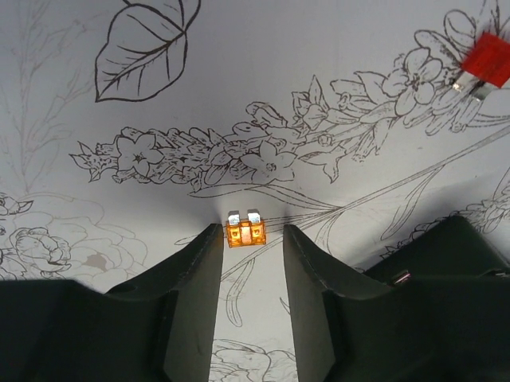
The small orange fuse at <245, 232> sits 3 millimetres from the gripper's fingertips.
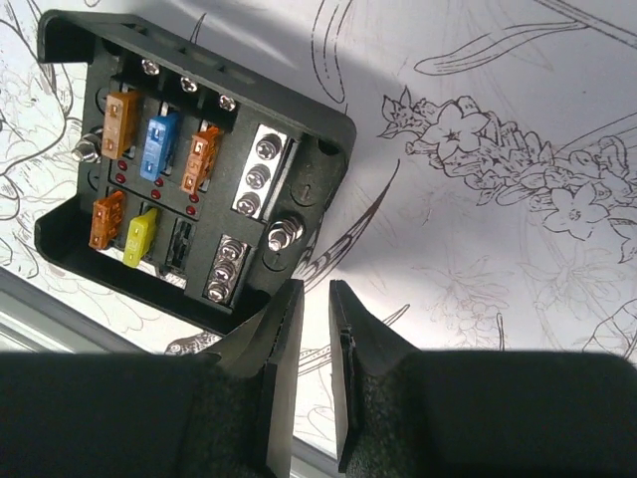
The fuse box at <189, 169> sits 62 millimetres from the gripper's fingertips.
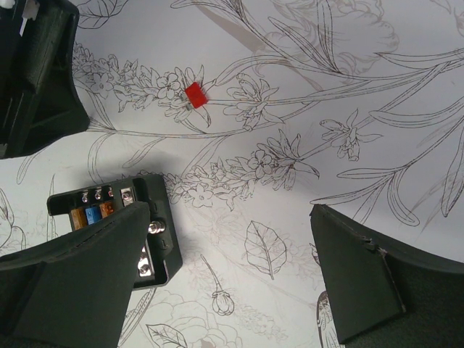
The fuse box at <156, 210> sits 100 millimetres from the gripper's fingertips.
